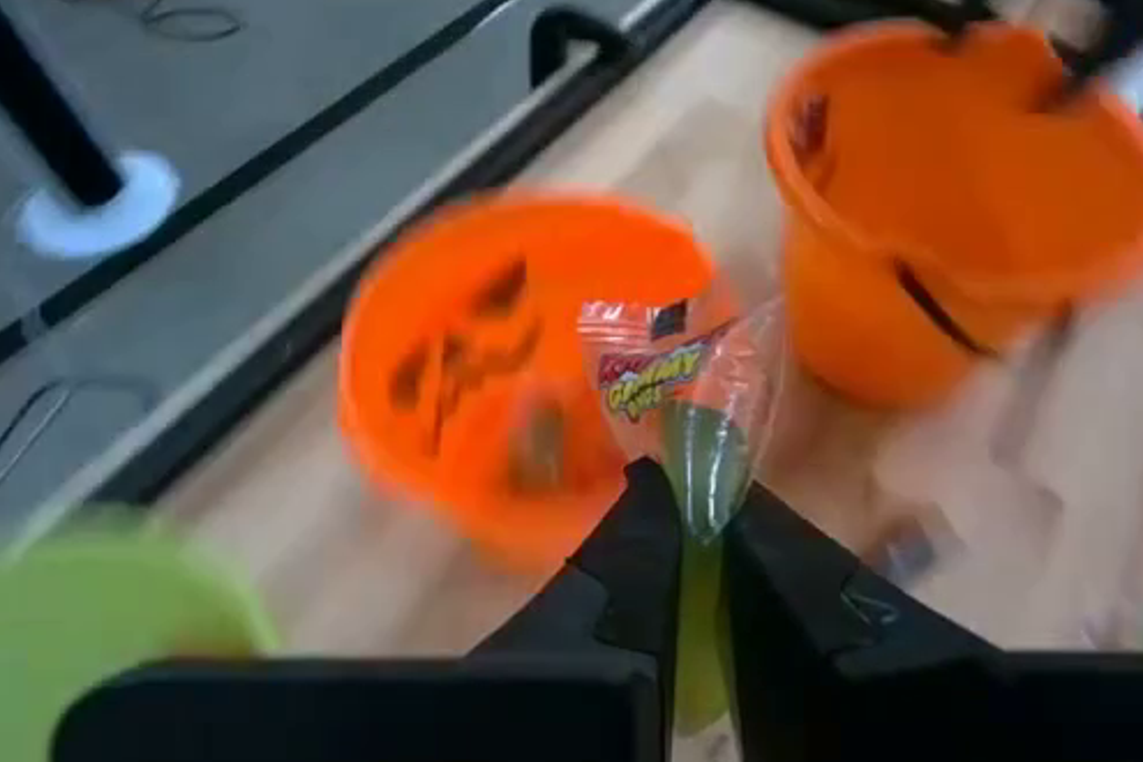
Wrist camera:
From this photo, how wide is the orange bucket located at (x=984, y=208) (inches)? 6.3 inches
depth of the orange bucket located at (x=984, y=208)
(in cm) 39.4 centimeters
